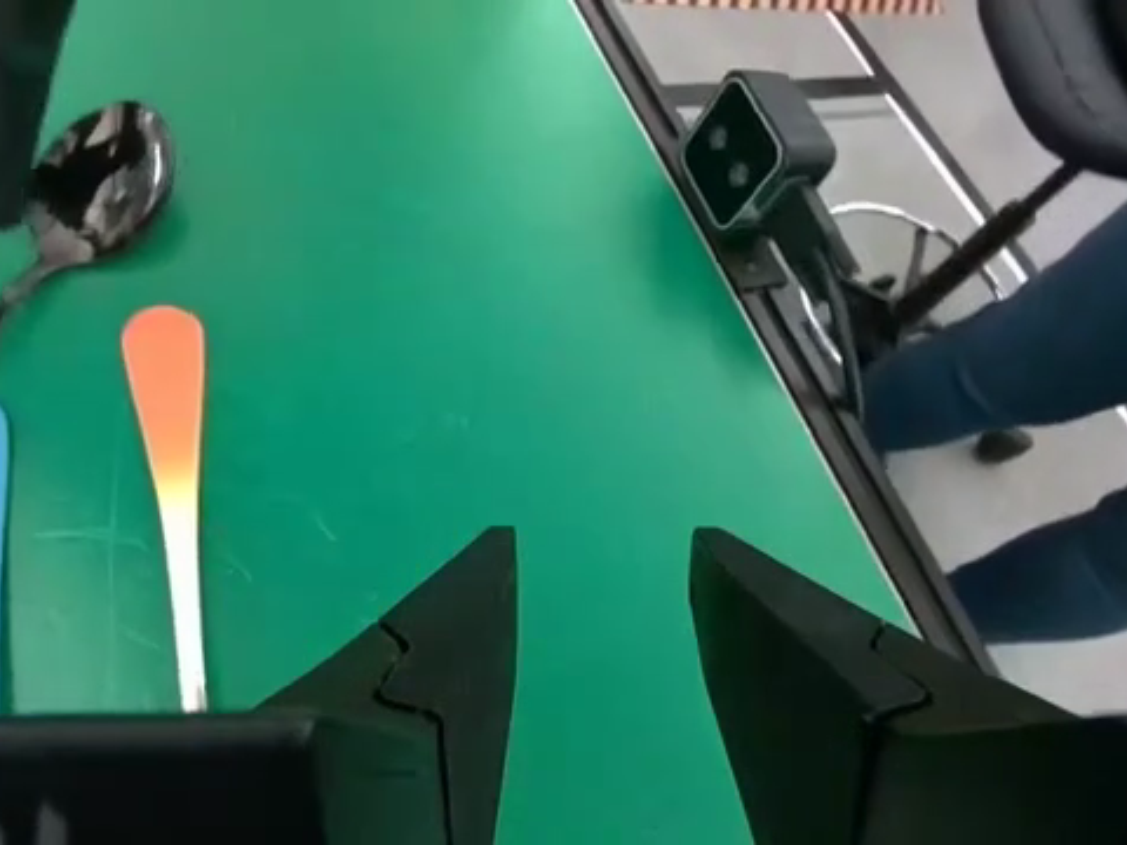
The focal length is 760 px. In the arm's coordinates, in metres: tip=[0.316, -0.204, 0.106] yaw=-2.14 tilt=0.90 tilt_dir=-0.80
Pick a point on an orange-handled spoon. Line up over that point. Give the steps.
Orange-handled spoon: at (160, 336)
Going straight down, the gripper lands at: (464, 697)
Gap right in the image ≈ -0.096 m
Gap up in the image ≈ 0.096 m
Image right, in the arm's axes = (cos(yaw), sin(yaw)) = (cos(-2.14), sin(-2.14)) = (-0.539, -0.842)
Image up, in the arm's axes = (-sin(yaw), cos(yaw)) = (0.842, -0.539)
Move = gap right · image right + gap up · image up = -0.096 · (-0.539, -0.842) + 0.096 · (0.842, -0.539) = (0.133, 0.029) m
Goal = tip + move = (0.316, -0.204) + (0.133, 0.029) = (0.449, -0.175) m
Length of the move = √(0.133² + 0.029²) = 0.136 m
Lined up before the move (within 0.02 m)? 0.136 ≥ 0.02, so no
